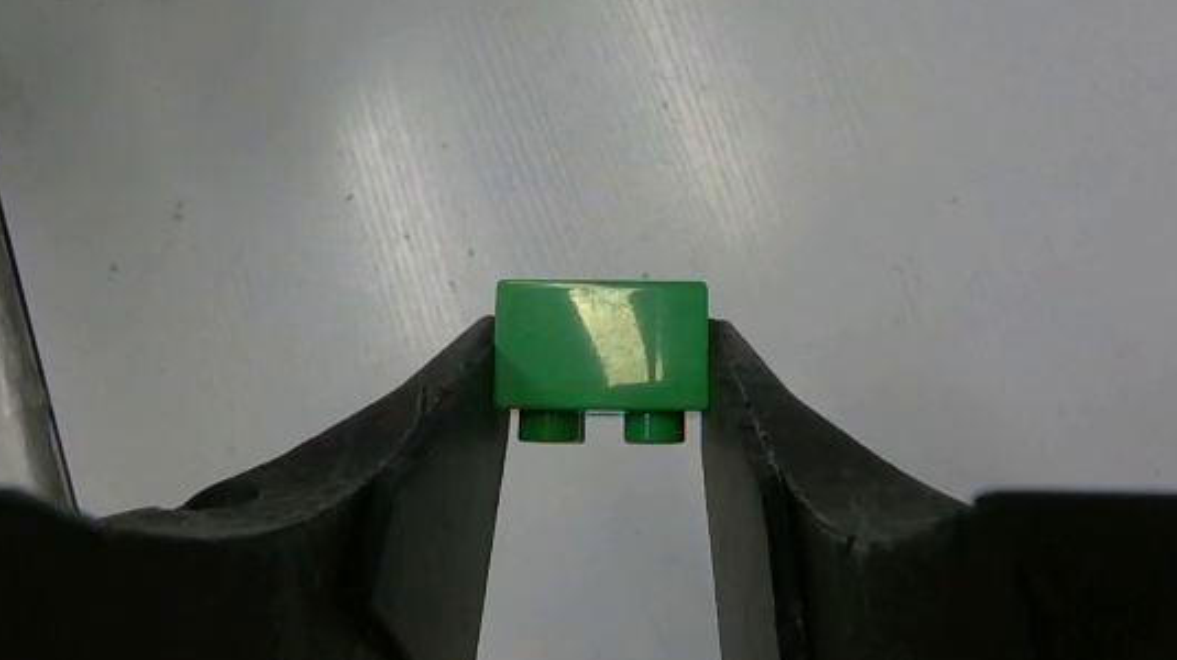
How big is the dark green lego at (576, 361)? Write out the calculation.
True size ≈ 3.1 cm
Endpoints: (496, 361), (709, 361)
Size in the image = 709 − 496 = 213 px
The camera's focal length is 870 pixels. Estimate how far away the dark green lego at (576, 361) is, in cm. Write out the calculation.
Depth = focal length × true size / size in the image = 870 × 3.1 / 213 = 12.7 cm
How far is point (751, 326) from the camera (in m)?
0.377
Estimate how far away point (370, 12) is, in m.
0.412
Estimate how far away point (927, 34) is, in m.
0.389
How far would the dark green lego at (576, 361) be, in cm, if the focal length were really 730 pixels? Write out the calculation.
Depth = focal length × true size / size in the image = 730 × 3.1 / 213 = 10.6 cm
